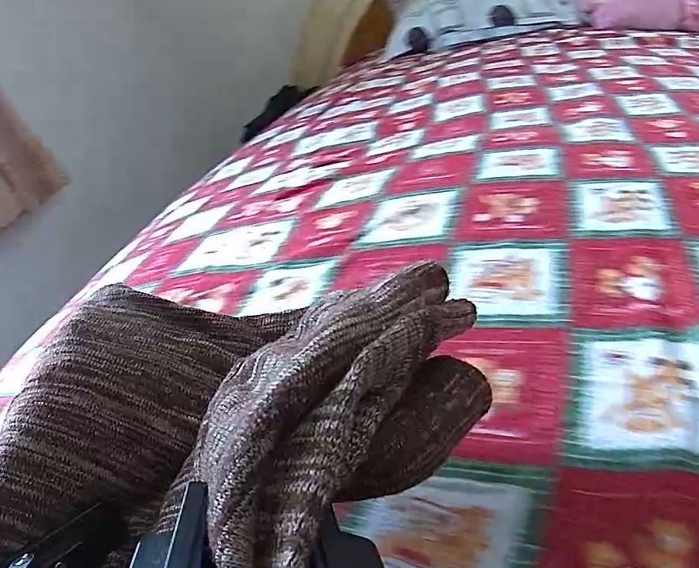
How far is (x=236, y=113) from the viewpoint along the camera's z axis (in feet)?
6.81

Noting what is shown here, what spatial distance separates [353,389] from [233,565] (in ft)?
0.16

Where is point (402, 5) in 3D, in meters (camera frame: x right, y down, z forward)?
(0.229, -0.975, 1.475)

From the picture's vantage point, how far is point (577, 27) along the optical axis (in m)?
1.06

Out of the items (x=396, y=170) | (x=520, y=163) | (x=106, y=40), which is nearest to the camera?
(x=520, y=163)

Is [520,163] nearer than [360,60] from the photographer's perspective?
Yes

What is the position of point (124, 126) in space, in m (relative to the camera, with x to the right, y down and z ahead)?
(-0.812, -0.635, 1.629)

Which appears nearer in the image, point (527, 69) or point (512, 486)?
point (512, 486)

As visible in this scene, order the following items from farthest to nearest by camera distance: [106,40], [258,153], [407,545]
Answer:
[106,40] > [258,153] > [407,545]

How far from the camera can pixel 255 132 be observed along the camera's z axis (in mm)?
1745

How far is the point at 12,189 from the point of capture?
45.37 inches

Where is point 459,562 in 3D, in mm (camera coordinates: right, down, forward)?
(50, 110, 170)

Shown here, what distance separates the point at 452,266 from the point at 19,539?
31.9 centimetres

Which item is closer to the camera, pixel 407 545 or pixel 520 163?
pixel 407 545

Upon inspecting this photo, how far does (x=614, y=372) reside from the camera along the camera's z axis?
0.747 feet

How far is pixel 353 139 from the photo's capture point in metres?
0.77

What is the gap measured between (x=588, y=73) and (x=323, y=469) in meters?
0.84

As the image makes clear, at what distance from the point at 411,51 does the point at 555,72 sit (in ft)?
2.32

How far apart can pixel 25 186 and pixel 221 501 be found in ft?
4.96

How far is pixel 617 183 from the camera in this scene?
0.38 meters

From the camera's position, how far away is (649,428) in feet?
0.63

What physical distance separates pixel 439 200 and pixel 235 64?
5.962 ft

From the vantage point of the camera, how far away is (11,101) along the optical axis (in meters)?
1.22
